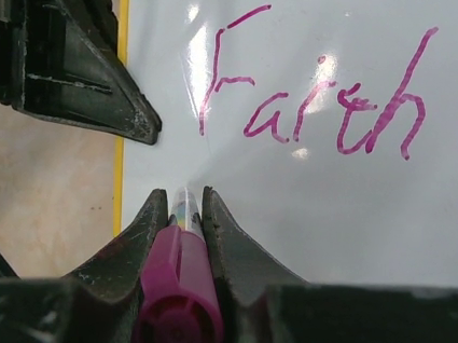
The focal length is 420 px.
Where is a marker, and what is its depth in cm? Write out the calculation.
Location: (179, 327)
Opposite edges: (141, 282), (214, 292)
Size in pixels = sqrt((214 - 141)**2 + (292 - 282)**2) = 74 px
True size ~ 1.3 cm
Distance = focal length * true size / size in pixels = 420 * 1.3 / 74 = 7.4 cm
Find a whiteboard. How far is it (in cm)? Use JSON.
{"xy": [354, 100], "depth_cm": 17.5}
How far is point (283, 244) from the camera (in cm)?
20.4
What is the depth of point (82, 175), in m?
0.409
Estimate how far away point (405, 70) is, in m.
0.163
